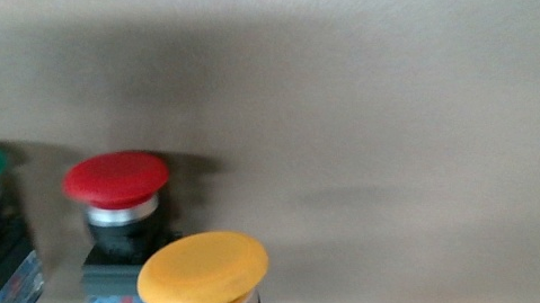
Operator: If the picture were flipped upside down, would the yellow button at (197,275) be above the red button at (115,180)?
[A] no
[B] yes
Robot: [B] yes
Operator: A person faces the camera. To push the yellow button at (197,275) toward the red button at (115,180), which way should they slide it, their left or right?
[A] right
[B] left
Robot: [A] right
